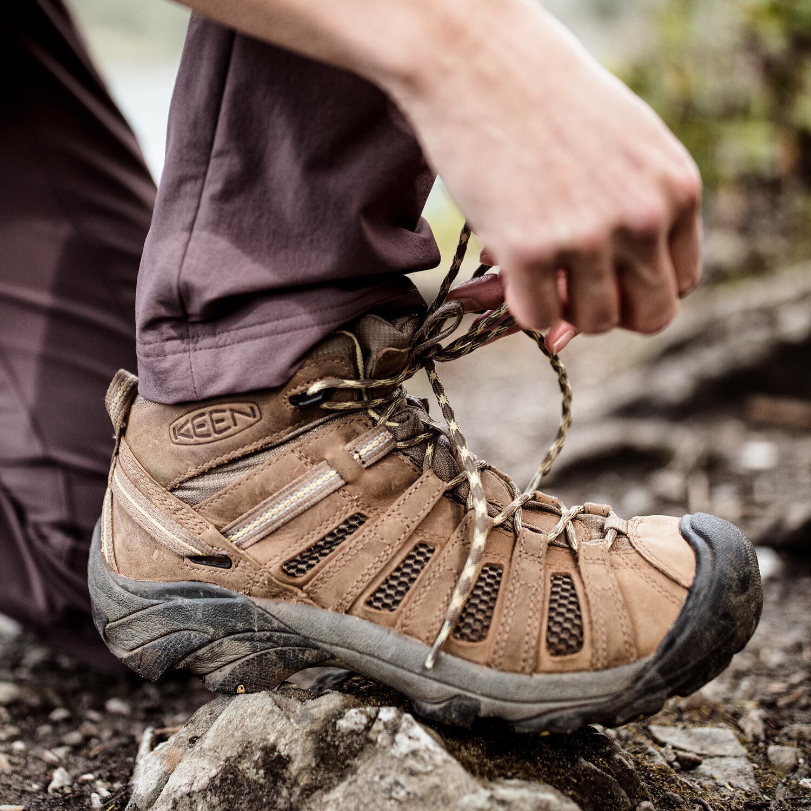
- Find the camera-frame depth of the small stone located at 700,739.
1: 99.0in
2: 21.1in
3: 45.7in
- 2
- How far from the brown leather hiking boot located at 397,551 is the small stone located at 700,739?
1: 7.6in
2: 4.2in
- 1
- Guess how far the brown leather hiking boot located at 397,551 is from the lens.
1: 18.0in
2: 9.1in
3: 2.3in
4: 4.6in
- 1
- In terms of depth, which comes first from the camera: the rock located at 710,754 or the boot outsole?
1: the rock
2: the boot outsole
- 2
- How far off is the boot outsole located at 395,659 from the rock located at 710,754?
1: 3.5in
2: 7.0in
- 2
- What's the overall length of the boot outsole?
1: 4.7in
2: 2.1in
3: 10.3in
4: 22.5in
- 3
